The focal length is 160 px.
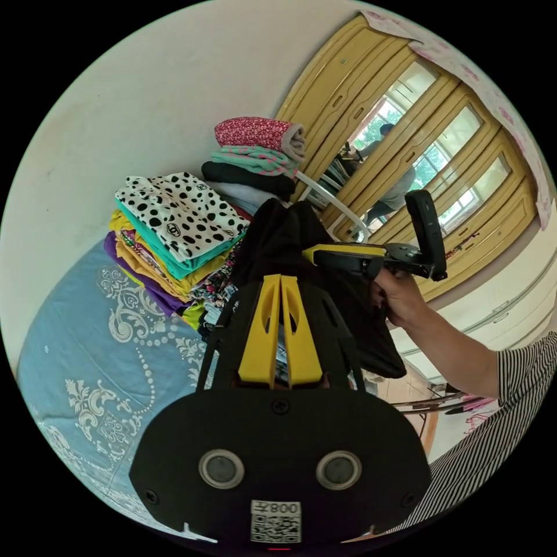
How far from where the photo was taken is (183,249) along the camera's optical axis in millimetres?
214

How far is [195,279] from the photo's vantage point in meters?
0.249

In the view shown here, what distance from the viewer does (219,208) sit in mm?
332

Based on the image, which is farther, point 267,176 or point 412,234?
point 412,234

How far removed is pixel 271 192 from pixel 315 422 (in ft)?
1.609

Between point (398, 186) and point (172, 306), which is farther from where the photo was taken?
point (398, 186)

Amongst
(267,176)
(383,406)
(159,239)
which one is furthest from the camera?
(267,176)

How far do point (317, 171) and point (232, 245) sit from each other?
512mm

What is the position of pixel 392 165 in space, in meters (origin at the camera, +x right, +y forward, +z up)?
(0.422, 0.440, 0.446)

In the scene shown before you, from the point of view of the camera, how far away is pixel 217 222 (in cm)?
32.8

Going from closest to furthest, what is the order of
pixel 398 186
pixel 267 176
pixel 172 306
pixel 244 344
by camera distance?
pixel 244 344
pixel 172 306
pixel 267 176
pixel 398 186

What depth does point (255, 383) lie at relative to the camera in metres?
0.061

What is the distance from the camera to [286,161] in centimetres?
33.8

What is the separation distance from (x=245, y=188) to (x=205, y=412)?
46.6cm

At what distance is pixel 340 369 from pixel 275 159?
433 millimetres

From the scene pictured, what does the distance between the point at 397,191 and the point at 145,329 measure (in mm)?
1020

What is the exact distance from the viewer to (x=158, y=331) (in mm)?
309

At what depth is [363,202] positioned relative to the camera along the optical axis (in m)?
0.592

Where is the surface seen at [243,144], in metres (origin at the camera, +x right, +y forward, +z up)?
(-0.104, 0.342, 0.374)

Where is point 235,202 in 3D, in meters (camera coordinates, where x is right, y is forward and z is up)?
(-0.132, 0.419, 0.227)

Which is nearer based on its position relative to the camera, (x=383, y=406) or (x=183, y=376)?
(x=383, y=406)

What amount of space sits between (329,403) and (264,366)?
0.031 meters

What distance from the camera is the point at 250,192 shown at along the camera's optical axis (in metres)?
0.402
